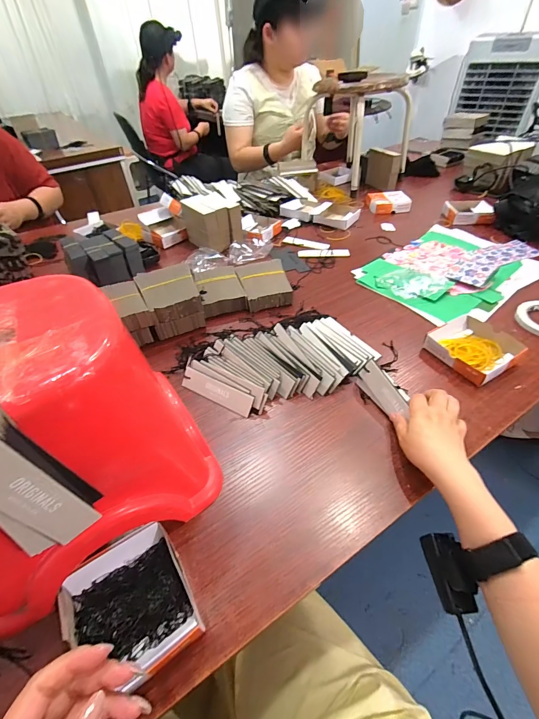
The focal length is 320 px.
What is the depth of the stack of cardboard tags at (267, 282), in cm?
68.3
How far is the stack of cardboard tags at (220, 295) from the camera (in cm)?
67.3
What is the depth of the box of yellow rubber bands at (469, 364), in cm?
53.0
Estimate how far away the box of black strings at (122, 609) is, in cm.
29.7
